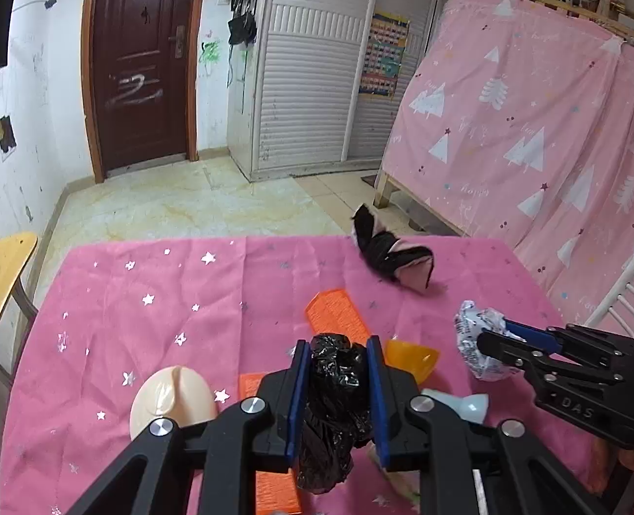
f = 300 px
Q: distance between the surface at (420, 341) and the surface at (424, 48), in inches? Just the number.
102.3
What's the distance from my viewpoint to the surface at (349, 180), in inches? Just the number.
87.3
Estimate the distance between the camera and the surface at (519, 291). In inches, please. Just the number.
12.2
Camera-to-surface at (516, 76) range, in inches? Just the number.
39.4
